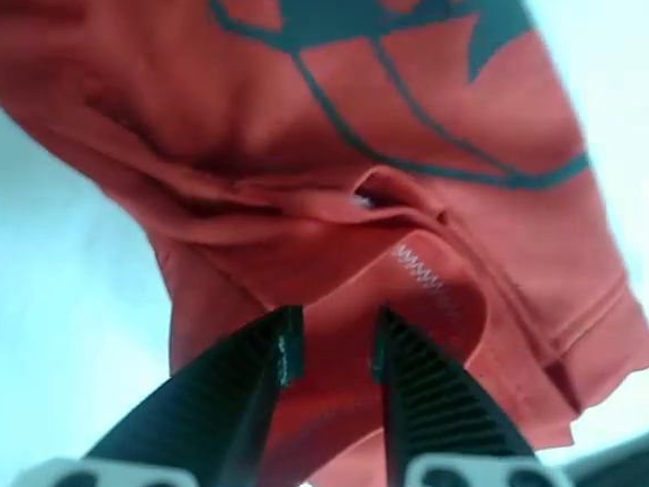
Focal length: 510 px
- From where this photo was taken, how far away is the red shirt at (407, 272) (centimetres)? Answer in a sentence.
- Its depth is about 14.3 cm.
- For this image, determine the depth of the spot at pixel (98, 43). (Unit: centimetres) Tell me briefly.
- 13.7 cm, roughly.
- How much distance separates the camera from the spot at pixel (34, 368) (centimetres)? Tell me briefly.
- Close to 18.6 cm.
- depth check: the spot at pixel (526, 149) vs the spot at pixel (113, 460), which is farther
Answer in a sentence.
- The spot at pixel (526, 149) is deeper.
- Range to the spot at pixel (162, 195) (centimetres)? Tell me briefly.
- Maybe 14.4 cm.
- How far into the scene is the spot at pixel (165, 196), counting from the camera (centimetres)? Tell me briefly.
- 14.4 cm from the camera.
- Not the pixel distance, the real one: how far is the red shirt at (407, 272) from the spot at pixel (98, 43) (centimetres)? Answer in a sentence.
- That's roughly 10.4 cm.
